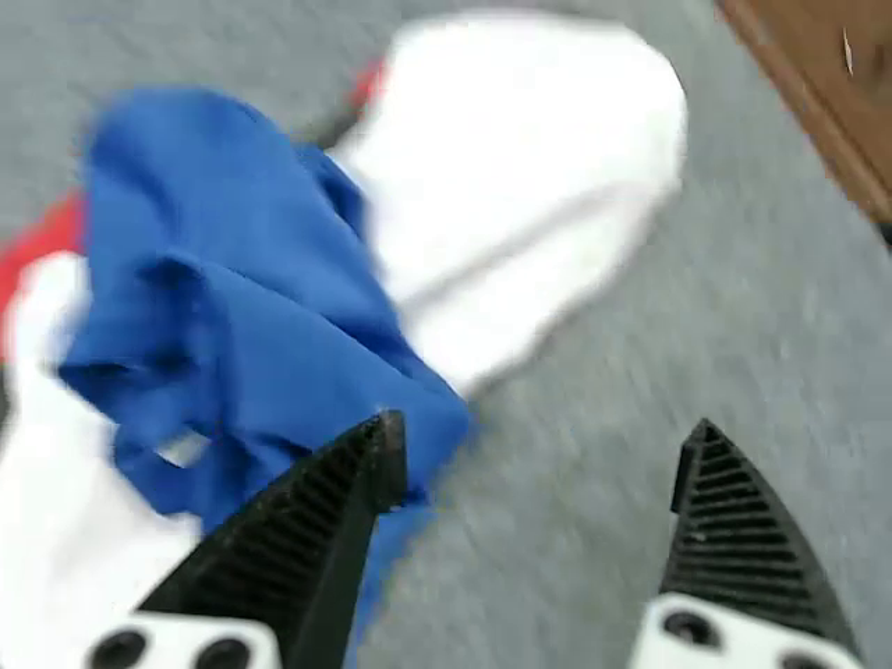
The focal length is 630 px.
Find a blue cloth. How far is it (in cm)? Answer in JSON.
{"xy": [240, 324], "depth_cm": 22.7}
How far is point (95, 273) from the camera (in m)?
0.254
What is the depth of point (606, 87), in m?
0.332
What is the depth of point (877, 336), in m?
0.339
